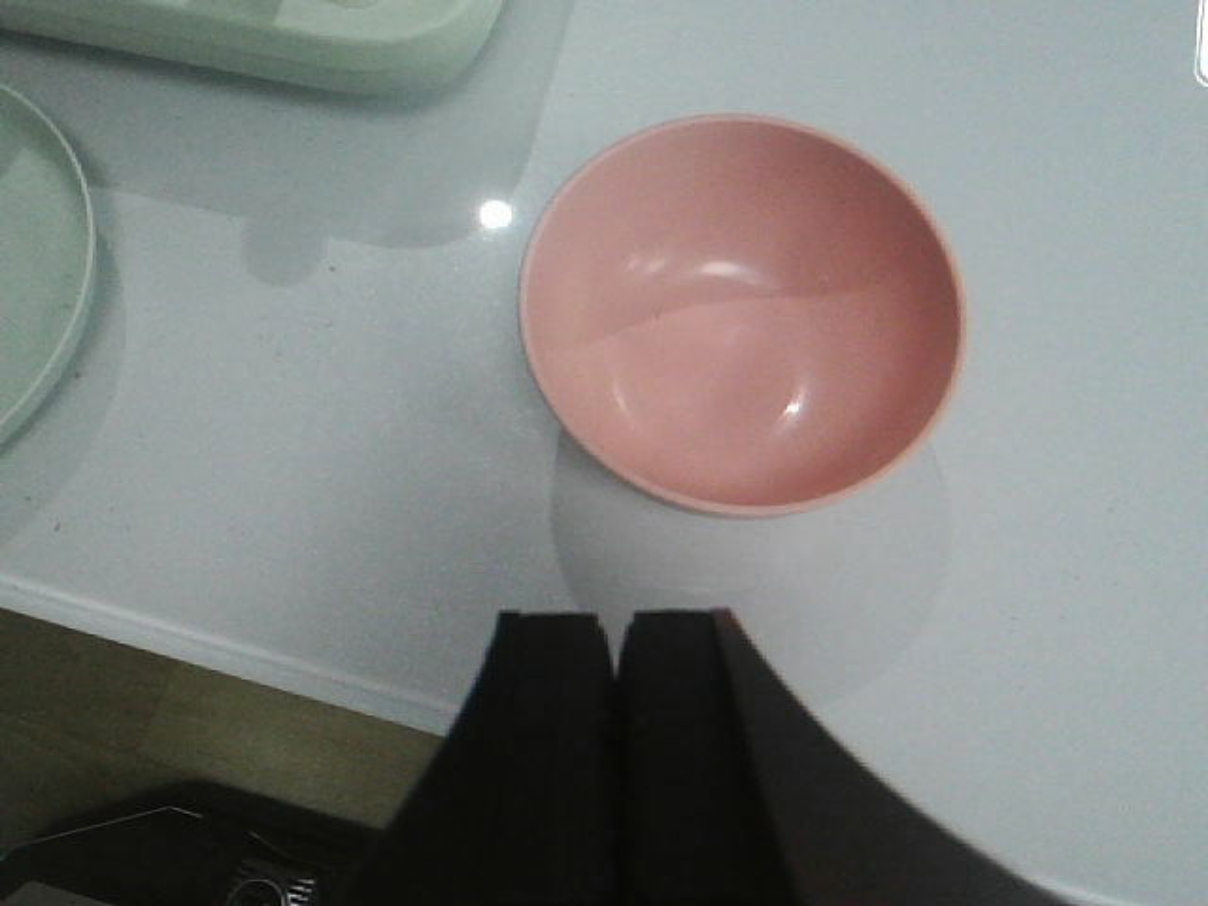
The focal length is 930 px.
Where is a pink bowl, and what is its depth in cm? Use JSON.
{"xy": [744, 310], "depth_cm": 33.4}
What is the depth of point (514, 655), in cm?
10.1
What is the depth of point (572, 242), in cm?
31.7
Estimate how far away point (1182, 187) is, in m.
0.37
